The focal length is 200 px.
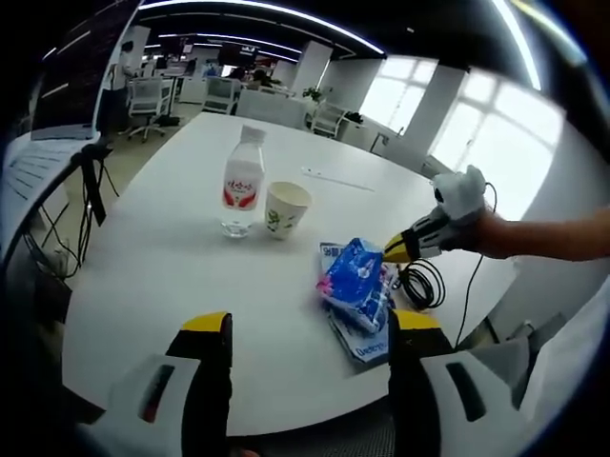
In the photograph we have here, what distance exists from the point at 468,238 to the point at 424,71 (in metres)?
4.03

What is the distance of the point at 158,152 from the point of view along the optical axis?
41.3 centimetres

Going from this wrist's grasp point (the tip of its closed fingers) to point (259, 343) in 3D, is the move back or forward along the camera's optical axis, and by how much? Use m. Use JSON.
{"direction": "forward", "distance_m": 0.076}

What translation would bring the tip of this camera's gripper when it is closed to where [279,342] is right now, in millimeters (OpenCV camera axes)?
(-35, 86, 86)

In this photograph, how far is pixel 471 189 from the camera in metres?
0.19

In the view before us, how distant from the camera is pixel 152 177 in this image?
33.4 centimetres

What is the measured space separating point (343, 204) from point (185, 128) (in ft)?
2.17

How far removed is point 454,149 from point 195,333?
3.19 metres

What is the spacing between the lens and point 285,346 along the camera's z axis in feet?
0.69

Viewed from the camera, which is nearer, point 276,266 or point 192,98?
point 276,266

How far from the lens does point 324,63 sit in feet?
14.88

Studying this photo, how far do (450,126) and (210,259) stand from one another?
330.6 cm

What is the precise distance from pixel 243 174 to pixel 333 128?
11.352 ft

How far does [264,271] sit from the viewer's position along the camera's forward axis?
28.2cm

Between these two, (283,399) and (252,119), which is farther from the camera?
(252,119)

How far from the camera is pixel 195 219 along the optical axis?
30.4 cm

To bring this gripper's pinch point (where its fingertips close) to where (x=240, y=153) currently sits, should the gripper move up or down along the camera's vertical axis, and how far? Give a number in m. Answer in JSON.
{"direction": "up", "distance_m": 0.143}

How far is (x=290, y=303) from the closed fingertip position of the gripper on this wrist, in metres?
0.15

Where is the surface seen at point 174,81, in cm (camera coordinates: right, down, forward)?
(-232.3, -249.2, 212.7)

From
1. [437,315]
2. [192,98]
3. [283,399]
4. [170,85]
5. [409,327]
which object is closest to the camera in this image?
[409,327]

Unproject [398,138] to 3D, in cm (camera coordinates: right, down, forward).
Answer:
(152.5, -155.1, 302.5)

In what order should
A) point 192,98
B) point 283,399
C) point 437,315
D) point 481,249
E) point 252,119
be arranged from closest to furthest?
point 283,399 → point 481,249 → point 437,315 → point 252,119 → point 192,98

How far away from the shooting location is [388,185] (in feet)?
2.75

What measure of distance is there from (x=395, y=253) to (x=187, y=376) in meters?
0.30

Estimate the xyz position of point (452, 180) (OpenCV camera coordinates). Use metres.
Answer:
(0.185, -0.062, 0.211)

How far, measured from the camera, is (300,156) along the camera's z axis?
705 mm

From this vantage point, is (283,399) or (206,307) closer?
(283,399)
